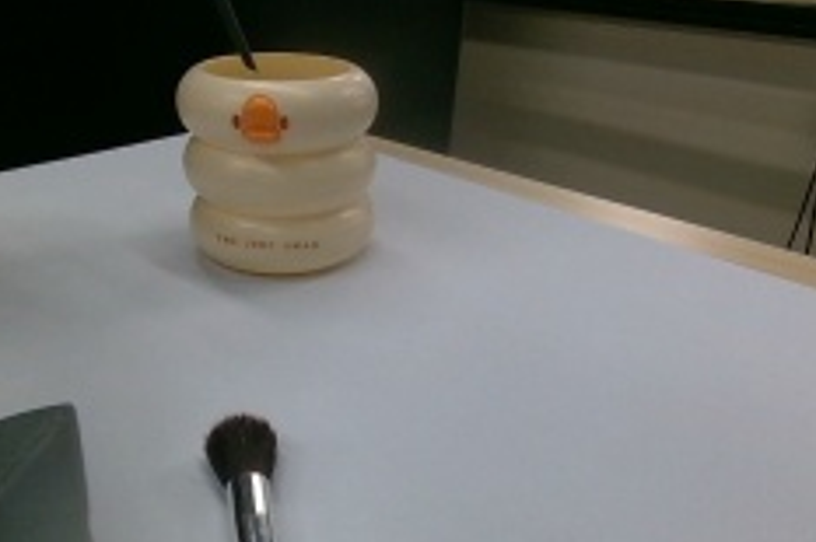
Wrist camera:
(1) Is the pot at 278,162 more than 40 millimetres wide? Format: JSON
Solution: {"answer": true}
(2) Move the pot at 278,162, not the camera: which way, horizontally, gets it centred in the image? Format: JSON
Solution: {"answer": "right"}
